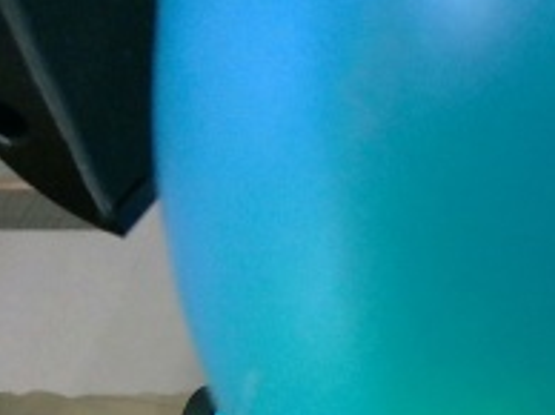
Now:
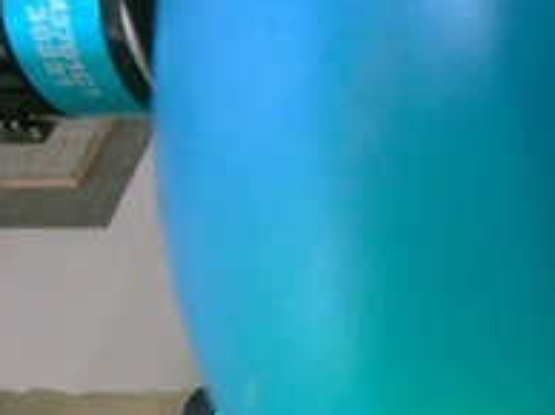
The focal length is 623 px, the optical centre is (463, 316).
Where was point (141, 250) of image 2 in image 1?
[142, 252]
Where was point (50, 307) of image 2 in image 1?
[50, 309]
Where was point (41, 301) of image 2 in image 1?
[42, 303]
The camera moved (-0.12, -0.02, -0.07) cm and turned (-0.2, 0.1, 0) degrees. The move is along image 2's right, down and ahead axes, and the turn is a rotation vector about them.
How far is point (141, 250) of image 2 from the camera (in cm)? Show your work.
In image 1: (142, 252)
Lens distortion: small
Without the rotation = (142, 252) rotated by (0.2, -0.1, 0) degrees = (141, 250)
Disparity in x = 141 - 141 = 0 px, too small to triangulate
Estimated depth: about 115.6 cm
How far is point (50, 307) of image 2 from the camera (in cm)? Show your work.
In image 1: (50, 309)
Lens distortion: small
Without the rotation = (50, 309) rotated by (0.2, -0.1, 0) degrees = (48, 307)
Disparity in x = 48 - 50 = -2 px, too small to triangulate
Estimated depth: about 108.0 cm
